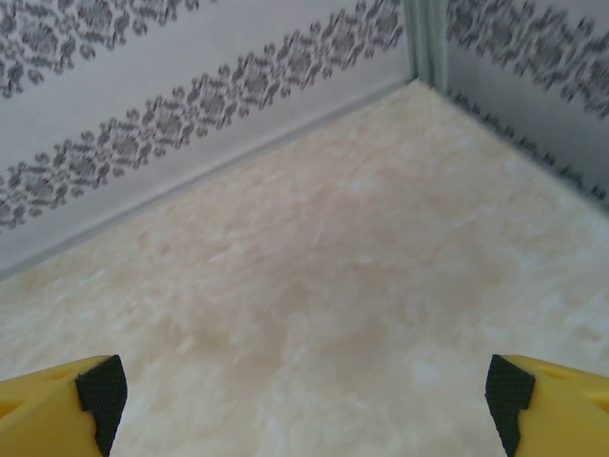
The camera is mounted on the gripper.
- pixel (248, 302) or pixel (422, 330) nearer to camera
- Pixel (422, 330)
- Is pixel (559, 288) nearer the camera than pixel (67, 414) is? Answer yes or no.
- No
- I'd like the distance from the camera to pixel (574, 143).
- 13.3 in
